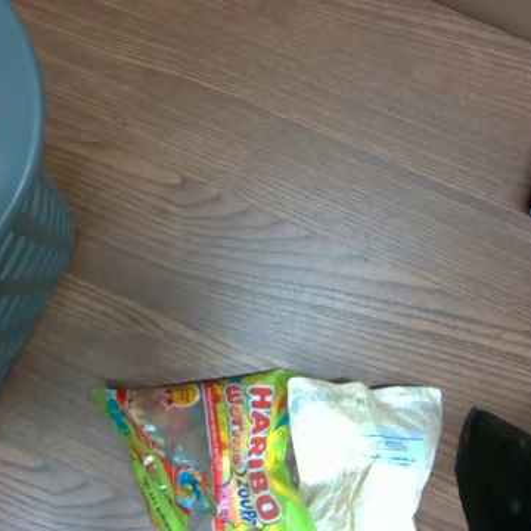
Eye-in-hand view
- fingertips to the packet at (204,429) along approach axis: 22.0cm
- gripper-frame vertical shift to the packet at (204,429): 21.6cm down
